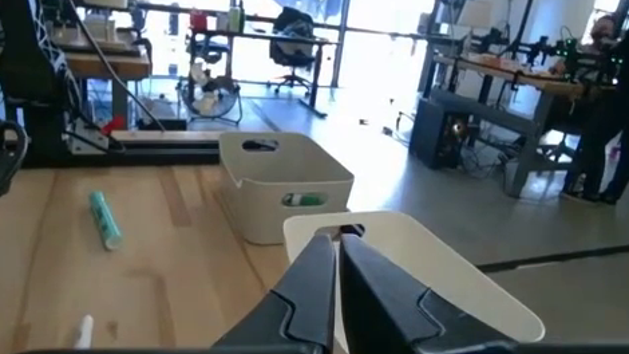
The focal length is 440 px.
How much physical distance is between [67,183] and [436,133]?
10.583ft

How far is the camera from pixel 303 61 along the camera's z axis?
4.886m

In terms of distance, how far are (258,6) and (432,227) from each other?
317.8 cm

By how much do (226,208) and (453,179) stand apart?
9.783 feet

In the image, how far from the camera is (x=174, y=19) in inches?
157.81

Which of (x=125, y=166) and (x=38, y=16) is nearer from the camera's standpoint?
(x=38, y=16)

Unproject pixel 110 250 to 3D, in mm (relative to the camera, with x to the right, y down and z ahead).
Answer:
(-218, 78, 458)

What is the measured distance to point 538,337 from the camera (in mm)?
297

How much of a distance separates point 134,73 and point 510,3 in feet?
12.751

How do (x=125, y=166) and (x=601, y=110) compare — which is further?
(x=601, y=110)

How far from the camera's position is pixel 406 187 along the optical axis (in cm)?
304.1

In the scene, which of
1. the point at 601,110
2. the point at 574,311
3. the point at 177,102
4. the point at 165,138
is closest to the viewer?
the point at 165,138

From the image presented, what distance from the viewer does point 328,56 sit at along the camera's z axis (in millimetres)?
5043

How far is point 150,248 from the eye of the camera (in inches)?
18.60

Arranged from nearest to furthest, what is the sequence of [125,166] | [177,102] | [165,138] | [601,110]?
[125,166] < [165,138] < [601,110] < [177,102]

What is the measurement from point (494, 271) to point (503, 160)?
163.7cm

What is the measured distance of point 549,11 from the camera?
409.0 centimetres

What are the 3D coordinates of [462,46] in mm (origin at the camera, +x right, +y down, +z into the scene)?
(1249, -1103, 3739)

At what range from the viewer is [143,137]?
75.7 cm

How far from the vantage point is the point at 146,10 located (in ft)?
12.896

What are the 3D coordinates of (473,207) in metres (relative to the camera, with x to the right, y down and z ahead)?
(1.029, 0.196, 2.863)

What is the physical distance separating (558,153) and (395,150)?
4.136 ft
